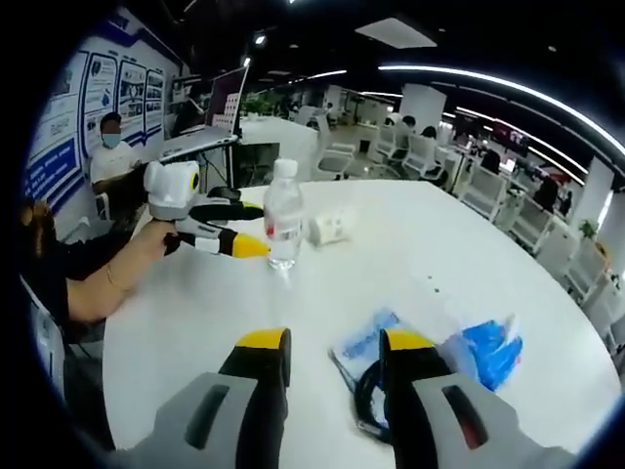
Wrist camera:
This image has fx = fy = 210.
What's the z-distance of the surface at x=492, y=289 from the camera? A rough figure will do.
363 mm
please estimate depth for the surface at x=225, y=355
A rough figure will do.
206 mm
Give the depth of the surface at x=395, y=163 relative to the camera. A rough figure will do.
3378 mm
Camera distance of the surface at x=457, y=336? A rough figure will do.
206 mm
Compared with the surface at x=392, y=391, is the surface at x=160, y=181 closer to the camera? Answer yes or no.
No
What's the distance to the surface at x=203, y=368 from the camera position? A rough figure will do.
182 mm
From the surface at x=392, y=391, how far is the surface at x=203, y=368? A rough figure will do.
237 mm
